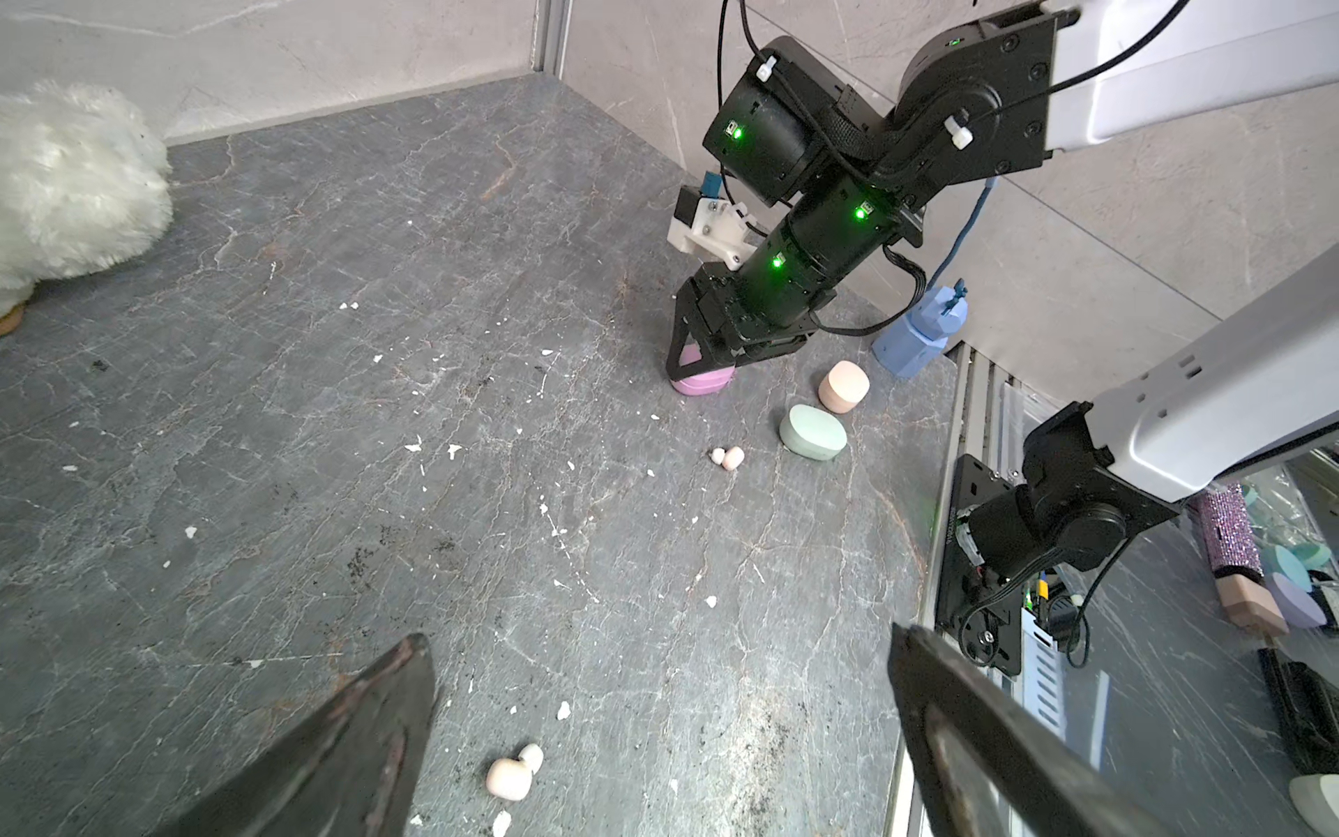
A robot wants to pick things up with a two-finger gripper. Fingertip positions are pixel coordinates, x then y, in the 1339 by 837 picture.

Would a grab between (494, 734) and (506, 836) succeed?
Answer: Yes

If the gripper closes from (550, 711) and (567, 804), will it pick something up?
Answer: No

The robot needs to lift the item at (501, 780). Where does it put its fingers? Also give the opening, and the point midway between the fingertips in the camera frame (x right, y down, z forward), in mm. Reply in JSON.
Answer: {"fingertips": [[508, 730], [522, 827]], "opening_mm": 39, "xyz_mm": [-78, 180, 237]}

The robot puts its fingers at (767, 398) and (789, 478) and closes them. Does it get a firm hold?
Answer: No

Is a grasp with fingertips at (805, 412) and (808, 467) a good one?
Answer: Yes

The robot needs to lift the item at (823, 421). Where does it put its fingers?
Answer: [[780, 406], [835, 474]]

